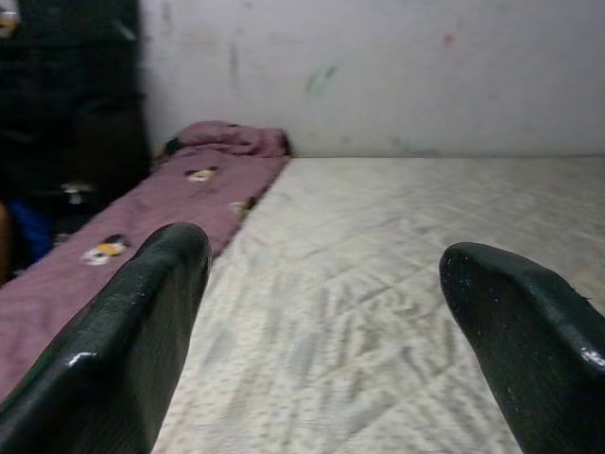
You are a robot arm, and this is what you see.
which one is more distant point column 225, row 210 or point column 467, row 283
That would be point column 225, row 210.
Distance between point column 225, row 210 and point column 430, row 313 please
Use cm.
Best guess: 57.4 centimeters.
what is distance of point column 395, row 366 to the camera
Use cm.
Roughly 56.0 centimeters.
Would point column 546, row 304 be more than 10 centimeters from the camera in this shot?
No.
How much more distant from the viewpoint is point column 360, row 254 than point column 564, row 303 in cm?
by 76.6 centimeters
